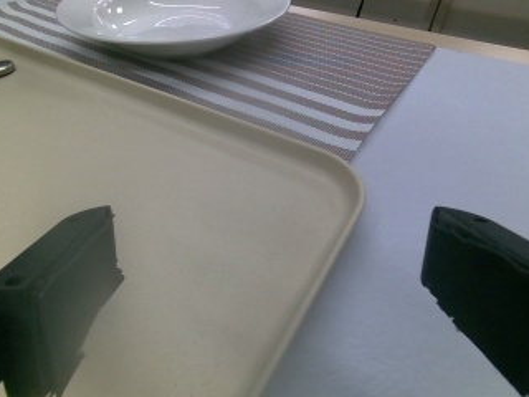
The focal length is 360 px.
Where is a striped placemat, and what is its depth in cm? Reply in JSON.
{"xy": [309, 78], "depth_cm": 28.2}
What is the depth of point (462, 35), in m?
1.203
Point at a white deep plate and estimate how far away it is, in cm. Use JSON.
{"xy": [157, 28], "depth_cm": 35.6}
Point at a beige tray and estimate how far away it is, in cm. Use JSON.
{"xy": [55, 141], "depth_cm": 22.3}
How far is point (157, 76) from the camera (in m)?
0.286
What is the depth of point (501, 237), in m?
0.078
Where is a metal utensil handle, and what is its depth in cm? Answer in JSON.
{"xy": [0, 68], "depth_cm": 28.2}
